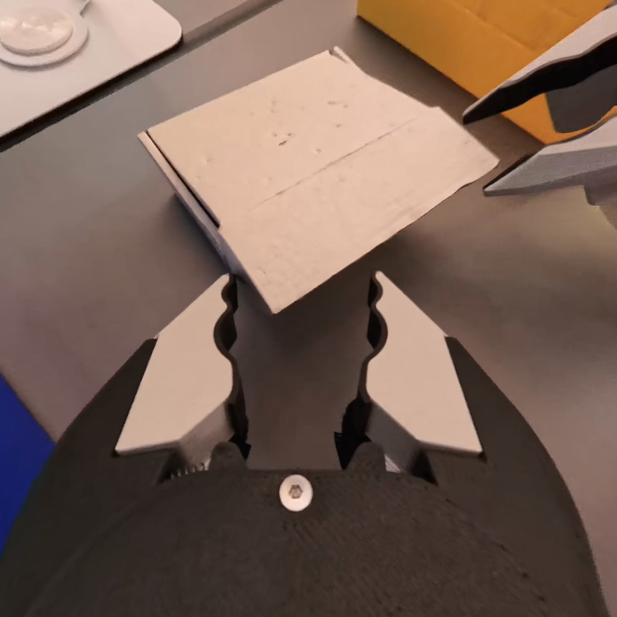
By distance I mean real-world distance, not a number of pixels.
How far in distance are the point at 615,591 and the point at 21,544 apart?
279 millimetres

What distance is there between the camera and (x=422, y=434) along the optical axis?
0.065 metres

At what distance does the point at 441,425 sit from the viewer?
67 millimetres

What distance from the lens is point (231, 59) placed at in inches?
10.46

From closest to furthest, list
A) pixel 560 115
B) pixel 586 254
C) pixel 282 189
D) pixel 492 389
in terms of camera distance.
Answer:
pixel 492 389 < pixel 282 189 < pixel 560 115 < pixel 586 254

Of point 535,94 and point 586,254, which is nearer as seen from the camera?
point 535,94

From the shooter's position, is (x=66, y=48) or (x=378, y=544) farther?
(x=66, y=48)

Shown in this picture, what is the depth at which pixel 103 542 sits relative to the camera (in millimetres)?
46

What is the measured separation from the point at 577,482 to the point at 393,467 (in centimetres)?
19.5

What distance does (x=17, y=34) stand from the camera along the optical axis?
24.1 cm

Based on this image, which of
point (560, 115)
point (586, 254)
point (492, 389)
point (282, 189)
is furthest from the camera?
point (586, 254)

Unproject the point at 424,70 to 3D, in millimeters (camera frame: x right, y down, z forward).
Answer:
(119, -244, 278)

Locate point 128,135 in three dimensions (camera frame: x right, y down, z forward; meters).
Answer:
(-0.156, -0.151, 0.234)

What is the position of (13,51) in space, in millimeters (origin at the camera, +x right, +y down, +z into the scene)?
(-266, -233, 240)

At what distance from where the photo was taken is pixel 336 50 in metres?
0.198

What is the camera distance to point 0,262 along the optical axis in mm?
196

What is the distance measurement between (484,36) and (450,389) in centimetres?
31.7

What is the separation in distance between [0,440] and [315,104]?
273 mm

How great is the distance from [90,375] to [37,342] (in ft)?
0.142

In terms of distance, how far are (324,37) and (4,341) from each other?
1.276ft

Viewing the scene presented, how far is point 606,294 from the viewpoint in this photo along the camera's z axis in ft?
0.721

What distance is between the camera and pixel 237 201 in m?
0.142

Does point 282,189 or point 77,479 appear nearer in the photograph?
point 77,479
